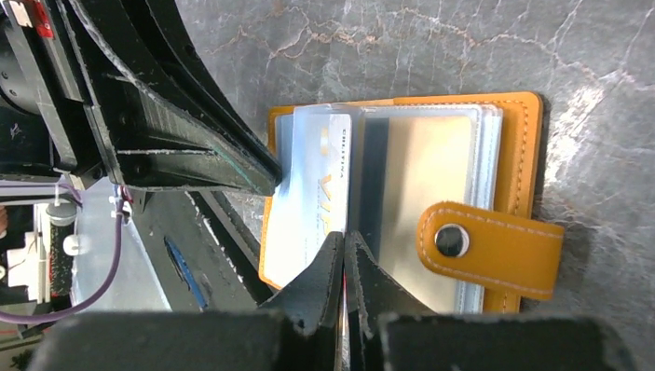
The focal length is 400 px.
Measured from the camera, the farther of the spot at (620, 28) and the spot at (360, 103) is the spot at (360, 103).
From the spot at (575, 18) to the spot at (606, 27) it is 0.009 metres.
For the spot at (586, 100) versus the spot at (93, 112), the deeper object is the spot at (93, 112).
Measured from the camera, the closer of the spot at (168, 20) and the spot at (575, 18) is the spot at (575, 18).
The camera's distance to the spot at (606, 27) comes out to 0.108 metres.
